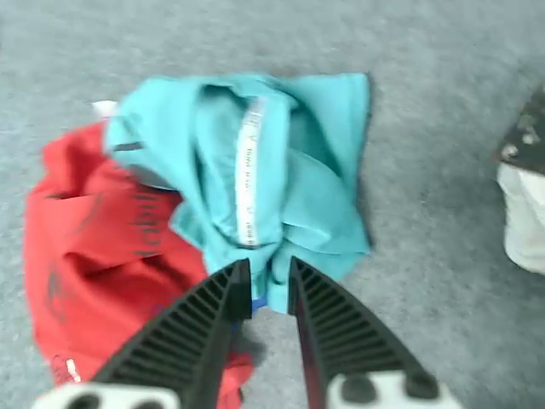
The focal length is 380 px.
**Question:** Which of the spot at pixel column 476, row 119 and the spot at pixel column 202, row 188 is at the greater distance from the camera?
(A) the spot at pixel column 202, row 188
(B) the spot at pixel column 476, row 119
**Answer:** (B)

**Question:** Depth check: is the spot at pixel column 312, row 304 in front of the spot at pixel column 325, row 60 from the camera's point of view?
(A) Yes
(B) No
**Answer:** (A)

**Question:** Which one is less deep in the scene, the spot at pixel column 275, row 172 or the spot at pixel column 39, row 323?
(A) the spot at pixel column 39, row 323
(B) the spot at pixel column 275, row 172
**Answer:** (B)

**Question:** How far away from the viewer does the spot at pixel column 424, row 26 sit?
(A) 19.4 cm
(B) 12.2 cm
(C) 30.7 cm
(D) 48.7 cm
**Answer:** (C)

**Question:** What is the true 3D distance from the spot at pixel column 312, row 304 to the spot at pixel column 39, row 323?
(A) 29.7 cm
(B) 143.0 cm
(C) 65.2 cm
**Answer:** (A)

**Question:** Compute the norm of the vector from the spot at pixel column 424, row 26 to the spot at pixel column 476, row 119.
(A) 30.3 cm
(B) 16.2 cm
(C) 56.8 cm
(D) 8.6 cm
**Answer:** (D)

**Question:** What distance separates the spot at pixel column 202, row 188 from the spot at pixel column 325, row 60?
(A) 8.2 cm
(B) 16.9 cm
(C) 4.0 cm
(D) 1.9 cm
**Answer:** (B)

